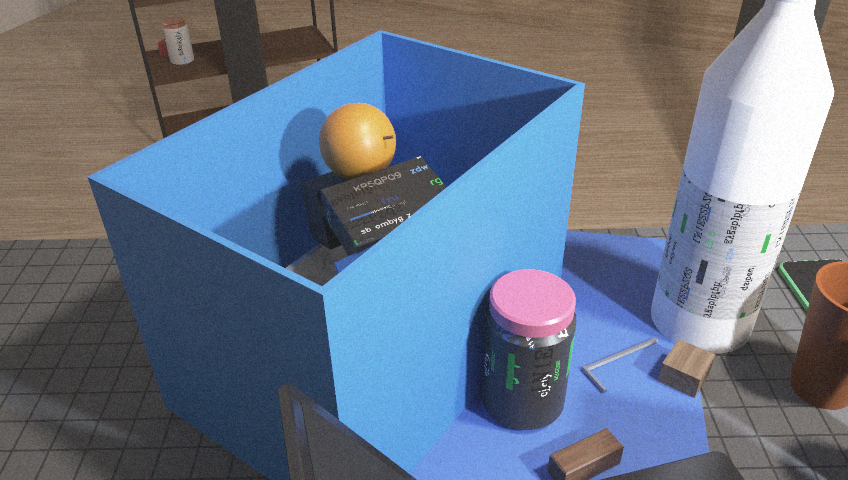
the point at 84,323 depth from viewpoint	26.9 inches
estimated depth of the hex key near 611,359	24.8 inches
the block near 586,457 camera depth	20.8 inches
the point at 682,68 vs the jar near 527,348 farther	the point at 682,68
